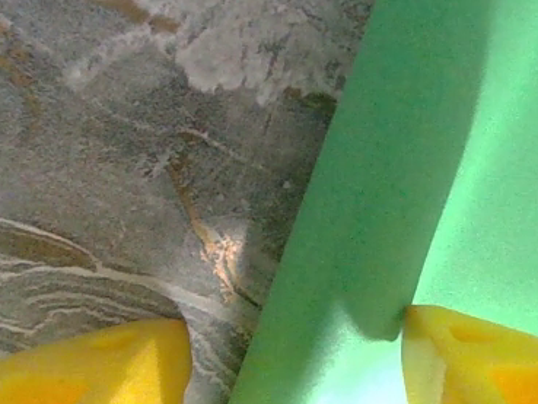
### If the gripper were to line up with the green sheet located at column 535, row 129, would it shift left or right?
right

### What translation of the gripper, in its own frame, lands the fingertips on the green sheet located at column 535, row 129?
0.037 m to the right; 0.034 m up; 0.008 m forward

